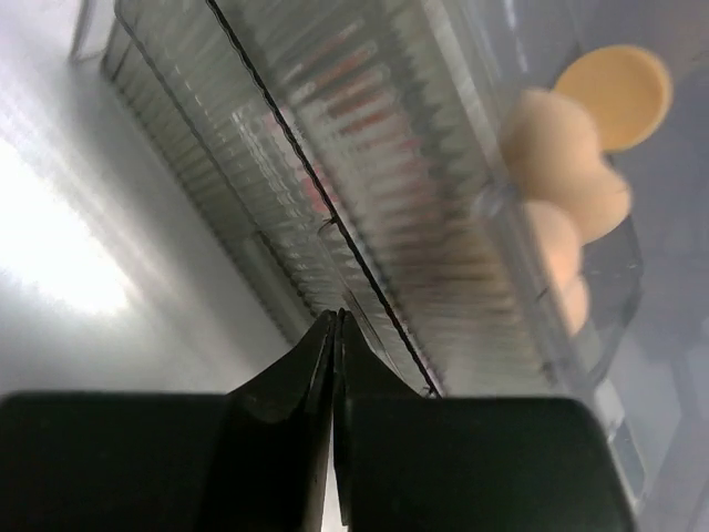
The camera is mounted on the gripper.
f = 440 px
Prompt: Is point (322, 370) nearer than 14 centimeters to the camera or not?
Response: Yes

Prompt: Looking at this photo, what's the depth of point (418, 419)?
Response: 3.3 centimeters

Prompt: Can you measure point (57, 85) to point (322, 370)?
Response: 16.6 centimeters

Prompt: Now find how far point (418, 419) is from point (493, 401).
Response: 0.6 centimeters

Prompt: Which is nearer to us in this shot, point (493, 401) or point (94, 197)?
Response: Point (493, 401)

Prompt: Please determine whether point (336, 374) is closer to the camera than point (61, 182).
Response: Yes

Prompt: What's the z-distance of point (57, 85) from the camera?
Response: 17.1 centimeters

